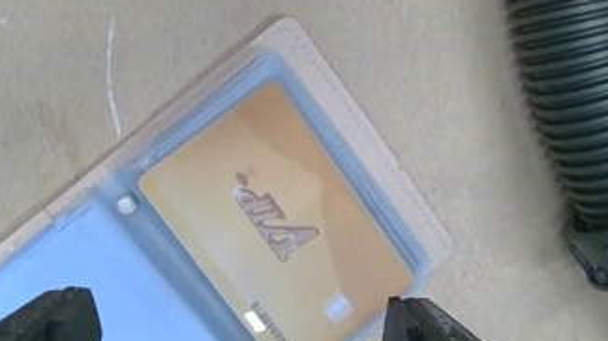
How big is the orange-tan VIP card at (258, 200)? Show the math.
True size: about 8.5 cm
Edges: (204, 129), (355, 327)
Apparent size = sqrt((355 - 204)^2 + (327 - 129)^2) = 249 px
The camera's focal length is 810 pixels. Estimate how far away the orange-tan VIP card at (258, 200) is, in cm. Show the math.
Distance from the camera = focal length * true size / apparent size = 810 * 8.5 / 249 = 27.7 cm
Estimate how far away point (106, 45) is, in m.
0.258
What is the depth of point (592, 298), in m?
0.326
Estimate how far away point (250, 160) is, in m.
0.260
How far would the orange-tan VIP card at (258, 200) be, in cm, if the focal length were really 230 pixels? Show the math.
Distance from the camera = focal length * true size / apparent size = 230 * 8.5 / 249 = 7.9 cm
